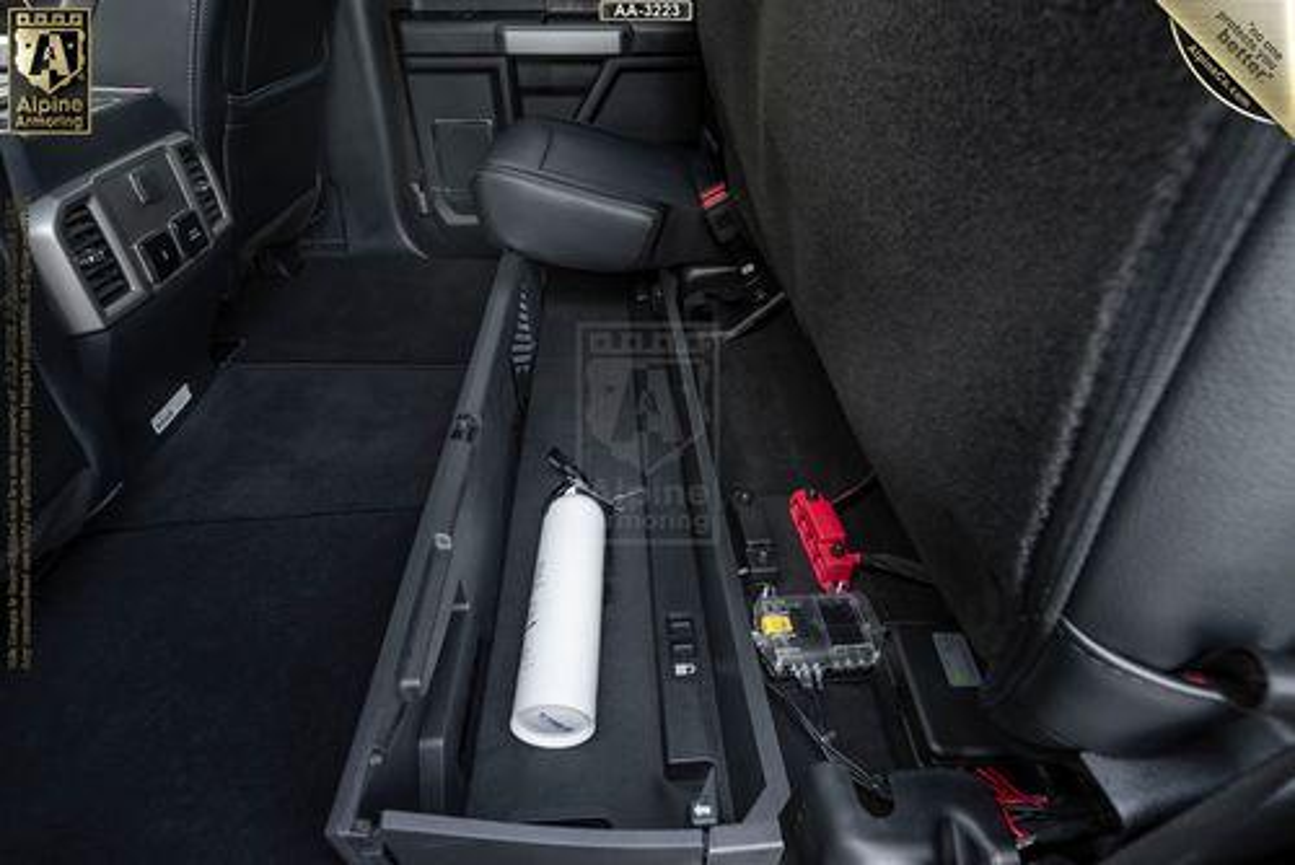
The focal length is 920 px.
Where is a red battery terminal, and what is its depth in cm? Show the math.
Location: (824, 539)
Edge pixels: (801, 490), (845, 586)
Span in pixels = sqrt((845 - 801)^2 + (586 - 490)^2) = 106 px
Actual span: about 13.1 cm
Depth = focal length * actual span / span in pixels = 920 * 13.1 / 106 = 113.7 cm
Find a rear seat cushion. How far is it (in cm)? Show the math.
Location: (594, 198)
Edge pixels: (477, 174), (705, 221)
Span in pixels = sqrt((705 - 477)^2 + (221 - 174)^2) = 233 px
Actual span: about 40.8 cm
Depth = focal length * actual span / span in pixels = 920 * 40.8 / 233 = 161.1 cm
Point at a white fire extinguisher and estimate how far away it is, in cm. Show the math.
Location: (563, 617)
Edge pixels: (550, 747), (578, 470)
Span in pixels = sqrt((578 - 550)^2 + (747 - 470)^2) = 278 px
Actual span: about 32.7 cm
Depth = focal length * actual span / span in pixels = 920 * 32.7 / 278 = 108.2 cm
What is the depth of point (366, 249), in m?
2.291
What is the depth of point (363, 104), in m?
2.068
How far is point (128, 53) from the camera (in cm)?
142.3
